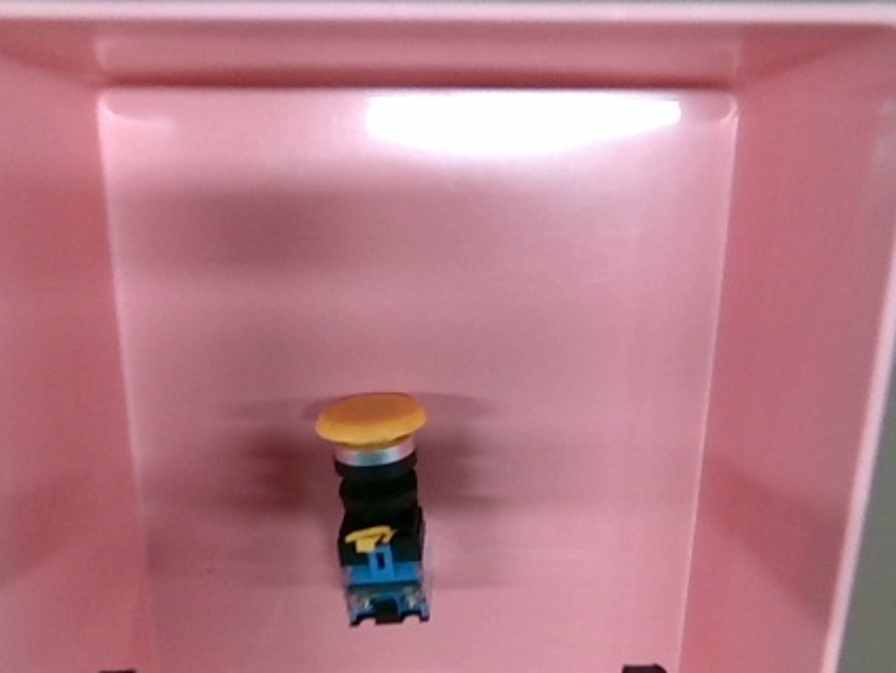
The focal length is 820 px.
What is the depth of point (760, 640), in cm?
27.6
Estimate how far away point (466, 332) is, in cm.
30.0
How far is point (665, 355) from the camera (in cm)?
30.1
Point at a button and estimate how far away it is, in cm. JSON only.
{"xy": [372, 509], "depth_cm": 28.6}
